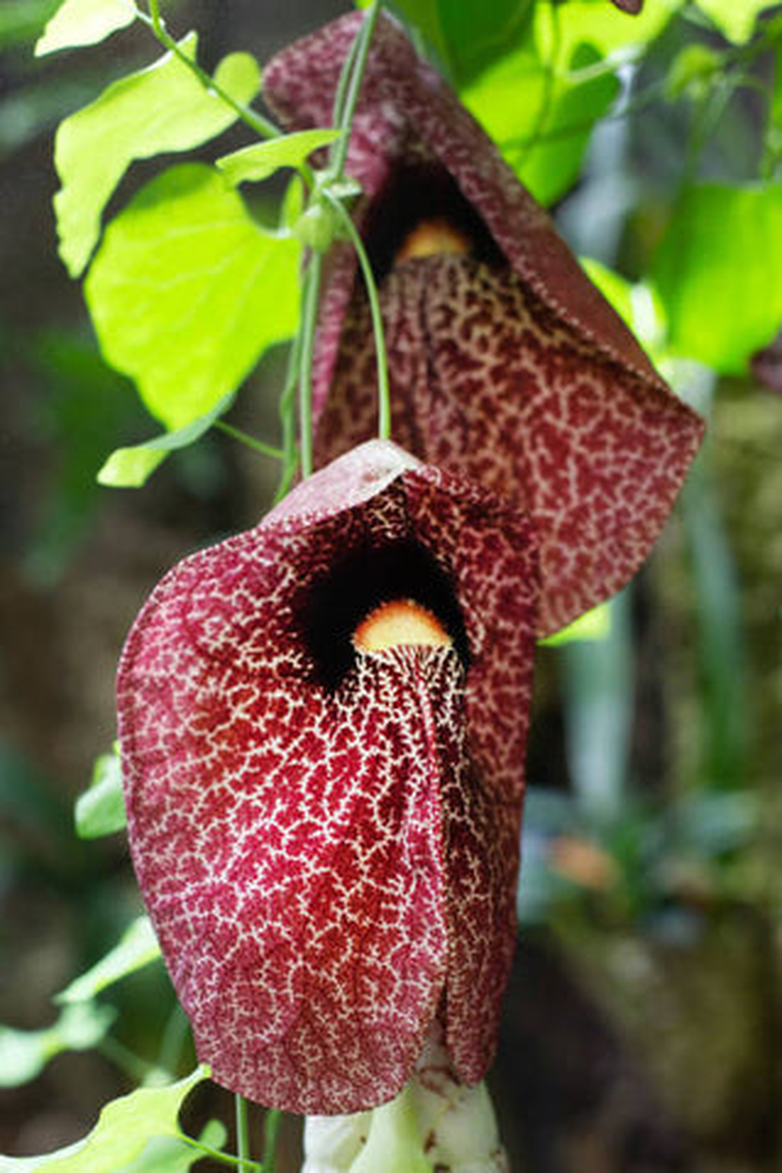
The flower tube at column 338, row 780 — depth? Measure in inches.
About 16.6in
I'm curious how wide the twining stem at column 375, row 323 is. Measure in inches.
About 0.1in
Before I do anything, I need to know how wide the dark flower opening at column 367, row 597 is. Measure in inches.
About 1.4in
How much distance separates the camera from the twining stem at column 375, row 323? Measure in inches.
About 18.0in
